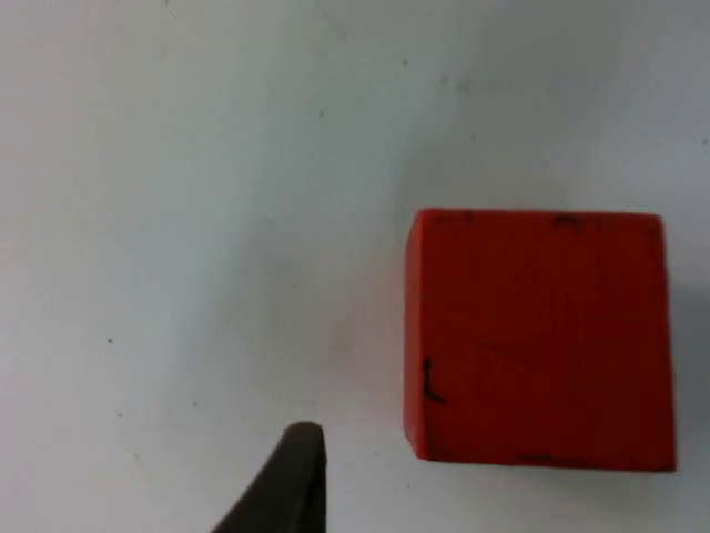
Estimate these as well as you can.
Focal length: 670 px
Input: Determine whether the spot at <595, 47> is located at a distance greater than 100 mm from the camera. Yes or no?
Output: Yes.
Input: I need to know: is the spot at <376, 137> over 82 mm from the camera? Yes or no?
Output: Yes.
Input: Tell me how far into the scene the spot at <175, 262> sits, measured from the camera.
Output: 181 mm.
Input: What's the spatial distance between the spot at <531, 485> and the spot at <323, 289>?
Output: 73 mm.
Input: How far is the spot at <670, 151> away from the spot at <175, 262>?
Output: 137 mm.
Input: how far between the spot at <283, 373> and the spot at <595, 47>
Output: 124 mm.
